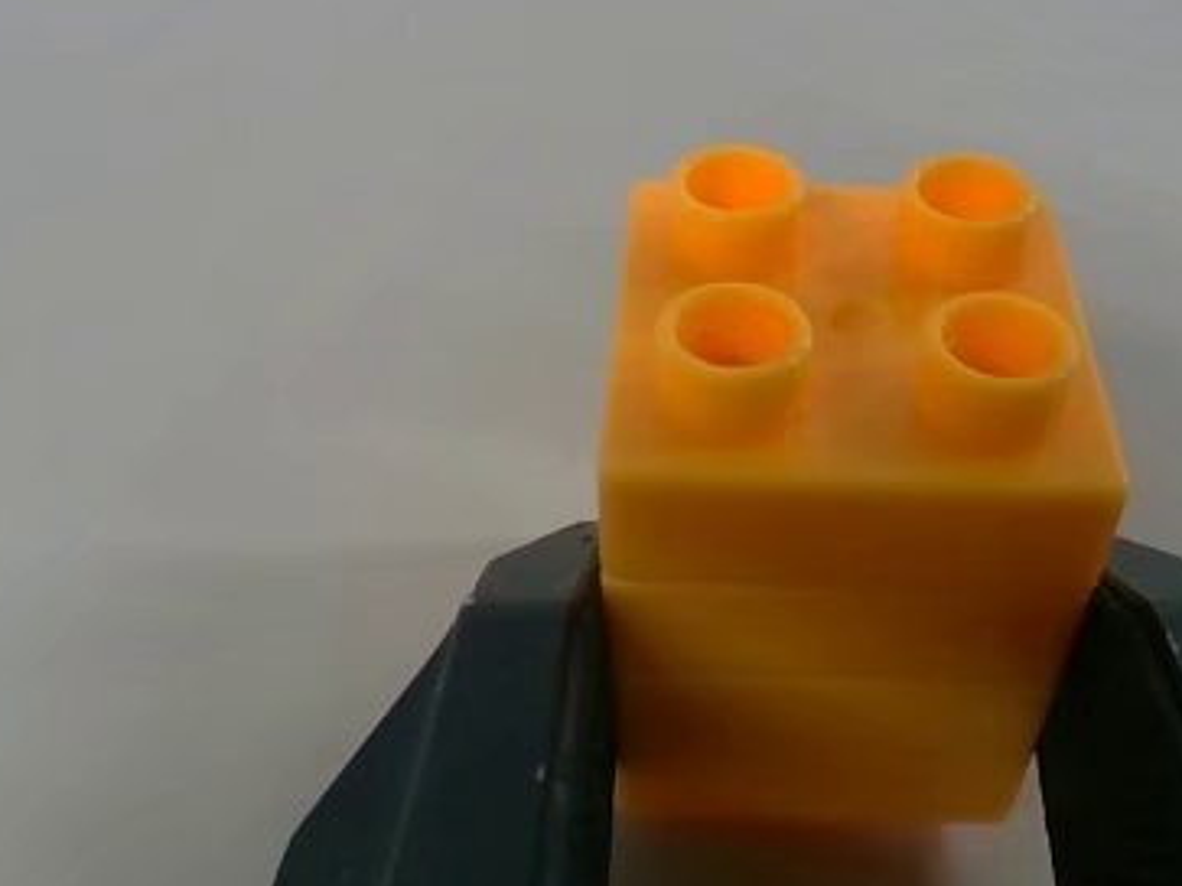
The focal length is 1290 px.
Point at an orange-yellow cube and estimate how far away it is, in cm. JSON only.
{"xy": [867, 483], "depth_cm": 7.5}
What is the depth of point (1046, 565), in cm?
7.8
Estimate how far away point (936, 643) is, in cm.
8.4
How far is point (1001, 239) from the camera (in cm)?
8.8
